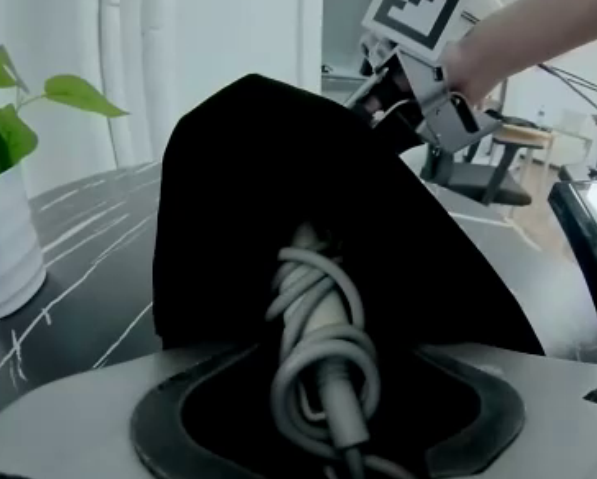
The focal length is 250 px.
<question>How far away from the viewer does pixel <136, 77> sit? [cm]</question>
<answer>Approximately 50.0cm.</answer>
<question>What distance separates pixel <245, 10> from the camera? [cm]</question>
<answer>It's roughly 64.4cm from the lens.</answer>
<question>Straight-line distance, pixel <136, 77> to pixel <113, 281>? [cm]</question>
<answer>About 60.5cm apart.</answer>
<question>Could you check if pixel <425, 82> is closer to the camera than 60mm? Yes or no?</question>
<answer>No.</answer>
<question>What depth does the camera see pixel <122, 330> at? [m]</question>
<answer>Close to 0.142m.</answer>
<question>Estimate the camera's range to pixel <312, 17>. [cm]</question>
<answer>Its depth is about 77.7cm.</answer>
